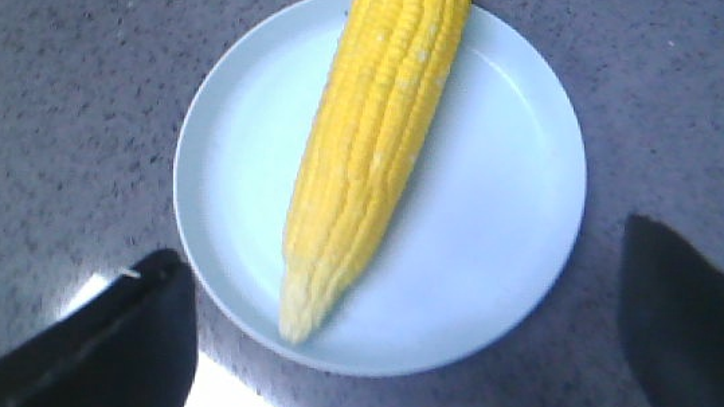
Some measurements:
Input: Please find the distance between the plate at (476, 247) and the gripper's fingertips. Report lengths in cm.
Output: approximately 18.8 cm
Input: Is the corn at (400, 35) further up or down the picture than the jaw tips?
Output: up
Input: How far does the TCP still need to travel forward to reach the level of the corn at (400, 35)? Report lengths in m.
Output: approximately 0.170 m
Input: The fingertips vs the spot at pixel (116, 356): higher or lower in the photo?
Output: higher
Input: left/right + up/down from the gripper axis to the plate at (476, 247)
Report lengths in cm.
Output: 3.1 cm right, 9.2 cm down
